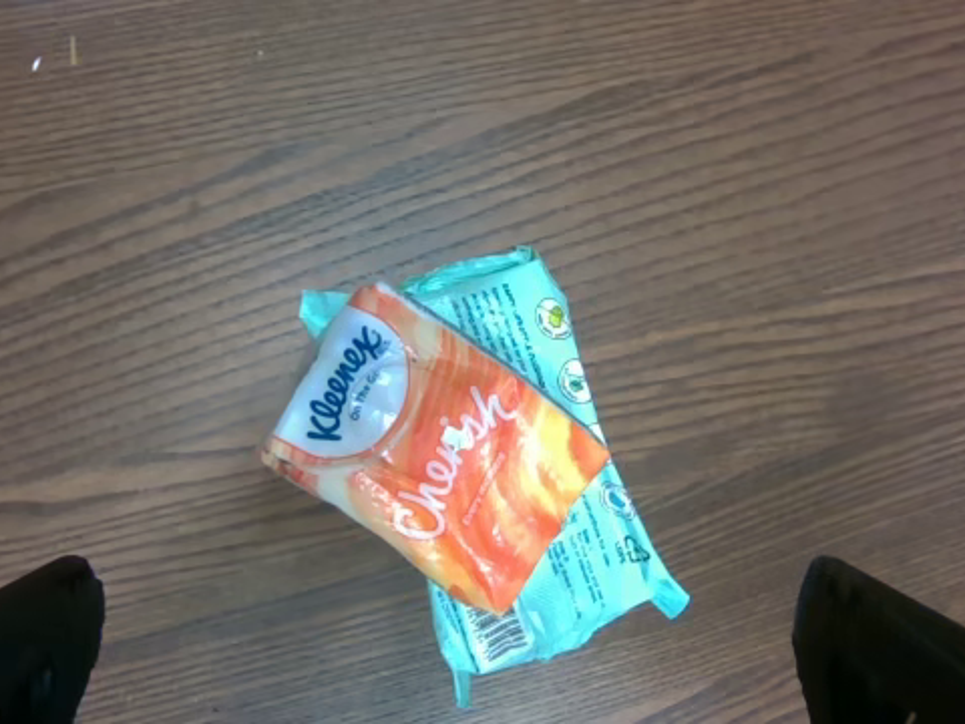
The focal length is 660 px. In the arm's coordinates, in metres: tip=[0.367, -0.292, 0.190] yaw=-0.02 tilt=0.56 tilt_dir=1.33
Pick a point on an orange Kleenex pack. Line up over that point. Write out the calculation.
Orange Kleenex pack: pixel (421, 435)
Going straight down, the gripper lands at: (399, 528)
Error right in the image ≈ 0.005 m
Error up in the image ≈ 0.022 m
Image right, in the arm's axes = (cos(yaw), sin(yaw)) = (cos(-0.02), sin(-0.02)) = (1.000, -0.020)
Image up, in the arm's axes = (-sin(yaw), cos(yaw)) = (0.020, 1.000)
Move = error right × image right + error up × image up = 0.005 × (1.000, -0.020) + 0.022 × (0.020, 1.000) = (0.005, 0.022) m
Target = tip + move = (0.367, -0.292) + (0.005, 0.022) = (0.372, -0.270) m
Distance to move = √(0.005² + 0.022²) = 0.023 m
Already lined up (within 0.02 m)? 0.023 ≥ 0.02, so no
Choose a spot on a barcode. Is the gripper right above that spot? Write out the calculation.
Barcode: pixel (501, 634)
Going straight down, the gripper lands at: (399, 528)
Error right in the image ≈ 0.032 m
Error up in the image ≈ -0.035 m
Image right, in the arm's axes = (cos(yaw), sin(yaw)) = (cos(-0.02), sin(-0.02)) = (1.000, -0.020)
Image up, in the arm's axes = (-sin(yaw), cos(yaw)) = (0.020, 1.000)
Move = error right × image right + error up × image up = 0.032 × (1.000, -0.020) + (-0.035) × (0.020, 1.000) = (0.031, -0.036) m
Target = tip + move = (0.367, -0.292) + (0.031, -0.036) = (0.398, -0.328) m
Distance to move = √(0.031² + (-0.036)²) = 0.048 m
Lined up (within 0.02 m)? 0.048 ≥ 0.02, so no
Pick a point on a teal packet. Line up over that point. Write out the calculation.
Teal packet: pixel (491, 294)
Going straight down, the gripper lands at: (399, 528)
Error right in the image ≈ 0.027 m
Error up in the image ≈ 0.062 m
Image right, in the arm's axes = (cos(yaw), sin(yaw)) = (cos(-0.02), sin(-0.02)) = (1.000, -0.020)
Image up, in the arm's axes = (-sin(yaw), cos(yaw)) = (0.020, 1.000)
Move = error right × image right + error up × image up = 0.027 × (1.000, -0.020) + 0.062 × (0.020, 1.000) = (0.028, 0.061) m
Target = tip + move = (0.367, -0.292) + (0.028, 0.061) = (0.395, -0.231) m
Distance to move = √(0.028² + 0.061²) = 0.067 m
Already lined up (within 0.02 m)? 0.067 ≥ 0.02, so no
